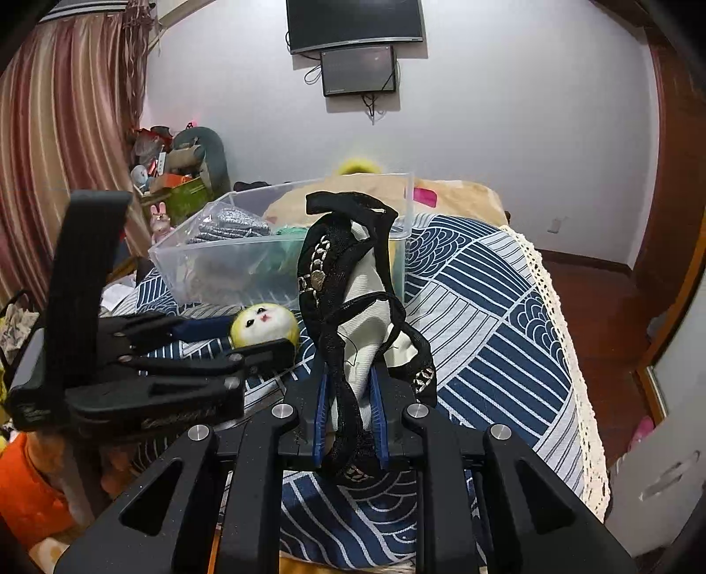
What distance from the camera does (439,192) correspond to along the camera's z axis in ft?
2.445

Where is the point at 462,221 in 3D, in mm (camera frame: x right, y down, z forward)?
(137, -83, 290)

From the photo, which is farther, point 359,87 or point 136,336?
point 359,87

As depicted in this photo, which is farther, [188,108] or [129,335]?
[188,108]

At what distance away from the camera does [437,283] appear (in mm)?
220

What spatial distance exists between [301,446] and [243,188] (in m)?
0.996

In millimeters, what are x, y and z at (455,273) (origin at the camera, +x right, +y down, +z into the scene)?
(94, -17, 220)

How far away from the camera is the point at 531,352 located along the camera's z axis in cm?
14.9

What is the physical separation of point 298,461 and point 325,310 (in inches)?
2.38

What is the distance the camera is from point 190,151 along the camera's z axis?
1413 millimetres

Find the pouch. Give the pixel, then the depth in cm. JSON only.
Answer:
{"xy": [336, 283], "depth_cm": 11.0}

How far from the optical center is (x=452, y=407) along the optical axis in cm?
13.8

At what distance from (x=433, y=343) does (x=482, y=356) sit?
0.119 feet

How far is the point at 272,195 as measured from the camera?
1.102 ft

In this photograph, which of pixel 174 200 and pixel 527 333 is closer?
pixel 527 333

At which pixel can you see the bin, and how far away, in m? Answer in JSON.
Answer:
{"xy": [283, 247], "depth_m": 0.191}

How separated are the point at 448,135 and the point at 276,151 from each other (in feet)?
3.412

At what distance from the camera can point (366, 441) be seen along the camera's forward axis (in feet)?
0.286

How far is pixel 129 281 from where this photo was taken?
2.586 ft
